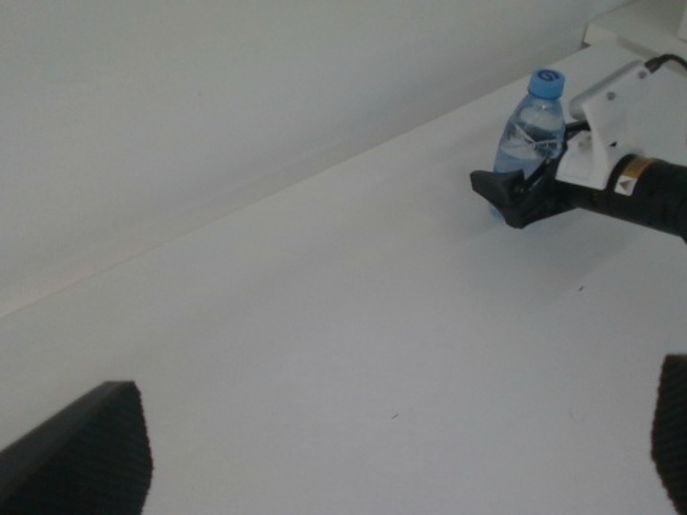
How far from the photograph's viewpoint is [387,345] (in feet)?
1.86

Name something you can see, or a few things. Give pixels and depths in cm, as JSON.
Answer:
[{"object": "bottle", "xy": [531, 132], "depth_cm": 61.6}]

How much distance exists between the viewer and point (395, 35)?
0.74 meters

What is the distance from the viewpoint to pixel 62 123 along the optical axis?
1.932 ft

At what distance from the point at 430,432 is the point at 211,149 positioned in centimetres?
37.7

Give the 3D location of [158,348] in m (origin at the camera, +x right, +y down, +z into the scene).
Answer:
(-0.162, 0.080, 0.578)

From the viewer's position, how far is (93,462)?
0.10 m

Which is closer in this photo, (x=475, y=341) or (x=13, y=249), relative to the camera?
(x=475, y=341)

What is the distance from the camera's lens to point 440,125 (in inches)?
30.65

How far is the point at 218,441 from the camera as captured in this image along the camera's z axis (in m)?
0.52

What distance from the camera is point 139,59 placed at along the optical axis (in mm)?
594

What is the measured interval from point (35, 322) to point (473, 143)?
49.1 cm

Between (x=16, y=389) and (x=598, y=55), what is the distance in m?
0.78

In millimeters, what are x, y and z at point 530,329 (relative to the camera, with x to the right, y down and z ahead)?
(166, 64, 569)

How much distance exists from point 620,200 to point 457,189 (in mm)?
190

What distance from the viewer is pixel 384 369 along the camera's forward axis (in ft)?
1.81

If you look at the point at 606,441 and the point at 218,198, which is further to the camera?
the point at 218,198

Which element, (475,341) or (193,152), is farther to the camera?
(193,152)
